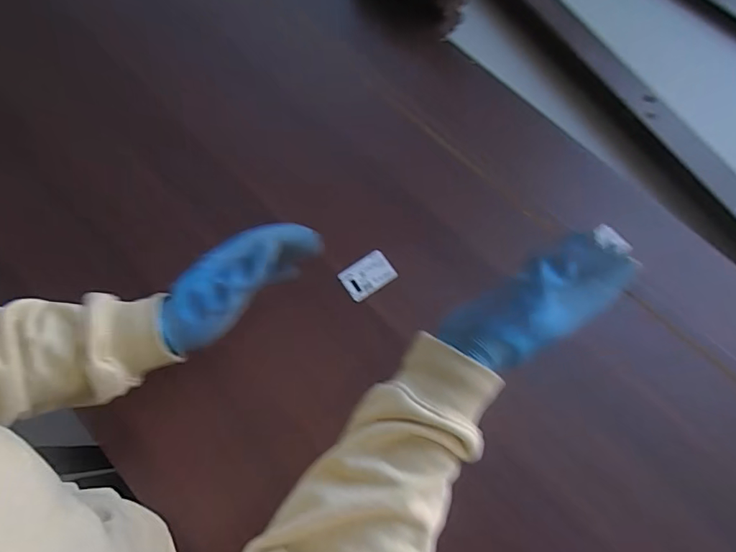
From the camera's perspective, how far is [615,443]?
476 mm

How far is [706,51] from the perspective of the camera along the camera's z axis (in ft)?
3.511

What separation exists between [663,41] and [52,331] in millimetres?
1319

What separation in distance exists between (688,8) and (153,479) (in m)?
1.341

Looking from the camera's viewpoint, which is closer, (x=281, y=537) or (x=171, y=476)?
(x=281, y=537)

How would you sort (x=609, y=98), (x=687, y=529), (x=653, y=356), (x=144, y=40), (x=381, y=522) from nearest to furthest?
1. (x=381, y=522)
2. (x=687, y=529)
3. (x=653, y=356)
4. (x=609, y=98)
5. (x=144, y=40)

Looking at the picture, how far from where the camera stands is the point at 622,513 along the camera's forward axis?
0.457 m

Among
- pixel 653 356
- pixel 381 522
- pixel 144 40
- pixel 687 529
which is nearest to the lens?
pixel 381 522

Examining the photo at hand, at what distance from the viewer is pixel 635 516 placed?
17.91 inches

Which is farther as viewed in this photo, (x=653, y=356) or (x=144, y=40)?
(x=144, y=40)

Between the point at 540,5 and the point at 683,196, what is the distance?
0.414 meters

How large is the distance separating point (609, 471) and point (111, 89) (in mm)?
1118

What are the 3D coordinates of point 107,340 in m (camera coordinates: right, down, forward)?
(-0.213, 0.053, 0.375)

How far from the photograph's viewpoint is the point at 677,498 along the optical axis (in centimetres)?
45.9

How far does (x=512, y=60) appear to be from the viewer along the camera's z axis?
0.788 meters

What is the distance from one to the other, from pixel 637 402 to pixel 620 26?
3.168ft

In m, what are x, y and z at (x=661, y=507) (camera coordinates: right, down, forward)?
(0.292, 0.230, 0.456)

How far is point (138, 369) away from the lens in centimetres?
41.1

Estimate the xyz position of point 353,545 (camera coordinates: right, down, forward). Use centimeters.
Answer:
(-0.9, 17.1, 29.1)

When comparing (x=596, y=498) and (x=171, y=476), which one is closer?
(x=596, y=498)

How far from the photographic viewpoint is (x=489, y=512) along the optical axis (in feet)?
1.557

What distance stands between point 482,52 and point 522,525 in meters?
0.708

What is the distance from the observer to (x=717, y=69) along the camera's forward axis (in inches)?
43.11
